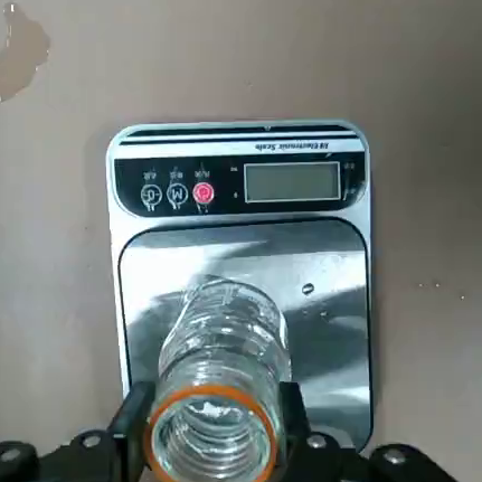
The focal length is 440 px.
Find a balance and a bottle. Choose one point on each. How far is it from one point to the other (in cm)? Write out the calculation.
Balance: at (260, 205), depth ≈ 24.3 cm
Bottle: at (215, 434), depth ≈ 14.1 cm
Gap in the image plane ≈ 9.0 cm
Depth gap = 24.3 − 14.1 = 10.2 cm
Total distance = √(gap in the image plane² + depth gap²) = √(9.0² + 10.2²) = 13.6 cm
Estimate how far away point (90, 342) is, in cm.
26.6
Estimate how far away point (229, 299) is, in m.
0.221
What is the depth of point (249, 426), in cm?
13.8
